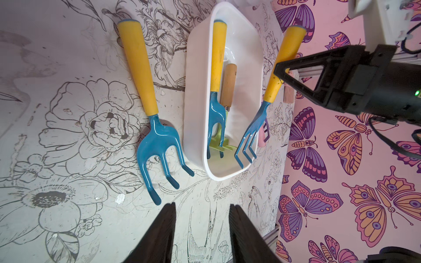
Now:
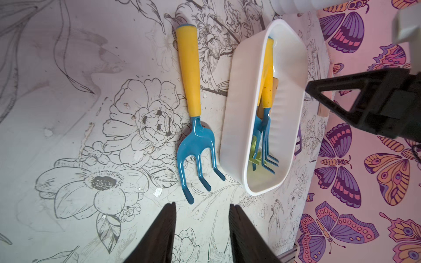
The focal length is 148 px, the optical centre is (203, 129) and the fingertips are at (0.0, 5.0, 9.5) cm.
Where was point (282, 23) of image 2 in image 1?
[228, 6]
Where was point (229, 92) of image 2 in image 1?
[188, 87]
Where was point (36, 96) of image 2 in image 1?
out of view
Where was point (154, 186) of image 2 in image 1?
[115, 193]
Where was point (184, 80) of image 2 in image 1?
[134, 79]
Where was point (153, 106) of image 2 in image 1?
[102, 108]
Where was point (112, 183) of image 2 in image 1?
[60, 198]
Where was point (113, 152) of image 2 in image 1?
[57, 164]
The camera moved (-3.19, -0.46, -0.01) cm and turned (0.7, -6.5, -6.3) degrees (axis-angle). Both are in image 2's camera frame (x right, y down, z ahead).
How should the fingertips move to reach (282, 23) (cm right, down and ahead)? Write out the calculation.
Same point in image 1: (228, 6)
Lens distortion: small
Without the rotation = (228, 6) rotated by (-0.7, 6.5, 6.3) degrees = (259, 10)
Shift in x = 259 - 282 = -23 px
Pixels from centre = 259 - 203 = 56 px
Depth = (focal length · move right - pixels from centre · move ahead) / shift = (148 · (-3.19) - 56 · (-0.01)) / (-23) = (-472.12 - (-0.56)) / (-23) = -471.56 / (-23) = 20.5 cm
Right of the camera ≈ 11.1 cm
Down from the camera ≈ -13.7 cm
From the fingertips = (right, down, depth) - fingertips = (11.1, -13.7, 20.5) - (0.0, 5.0, 9.5) = (11.1, -18.7, 11.0) cm
Between the fingers? no
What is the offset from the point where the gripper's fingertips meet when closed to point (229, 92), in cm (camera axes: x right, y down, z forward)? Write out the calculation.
Same point in image 1: (188, 87)
Lens distortion: small
Without the rotation = (188, 87) rotated by (-0.7, 6.5, 6.3) degrees = (209, 89)
Shift in x = 209 - 229 = -20 px
Pixels from centre = 209 - 203 = 6 px
Depth = (focal length · move right - pixels from centre · move ahead) / shift = (148 · (-3.19) - 6 · (-0.01)) / (-20) = (-472.12 - (-0.06)) / (-20) = -472.06 / (-20) = 23.6 cm
Right of the camera ≈ 4.1 cm
Down from the camera ≈ -5.5 cm
From the fingertips = (right, down, depth) - fingertips = (4.1, -5.5, 23.6) - (0.0, 5.0, 9.5) = (4.1, -10.5, 14.1) cm
Between the fingers? no
